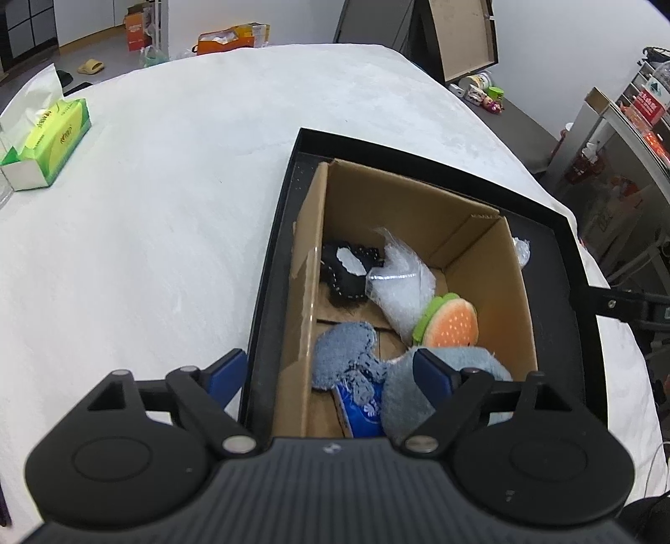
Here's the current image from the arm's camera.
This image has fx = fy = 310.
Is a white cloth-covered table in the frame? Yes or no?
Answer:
Yes
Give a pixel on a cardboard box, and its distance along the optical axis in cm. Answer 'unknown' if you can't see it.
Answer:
column 419, row 218, 23.9 centimetres
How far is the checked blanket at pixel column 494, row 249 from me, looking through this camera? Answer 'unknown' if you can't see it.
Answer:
unknown
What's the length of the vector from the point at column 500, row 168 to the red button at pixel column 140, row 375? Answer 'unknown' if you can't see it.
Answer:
unknown
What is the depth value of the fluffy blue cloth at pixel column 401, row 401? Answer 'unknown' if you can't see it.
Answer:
16.8 centimetres
